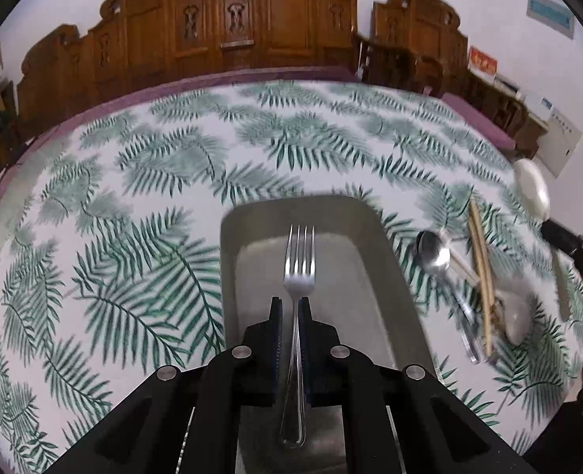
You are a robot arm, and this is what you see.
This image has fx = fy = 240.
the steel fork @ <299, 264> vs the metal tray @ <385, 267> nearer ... the metal tray
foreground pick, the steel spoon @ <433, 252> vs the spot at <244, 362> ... the spot at <244, 362>
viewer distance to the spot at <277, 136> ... 349 mm
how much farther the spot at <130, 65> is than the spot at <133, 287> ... 592 mm
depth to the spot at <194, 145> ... 334 mm
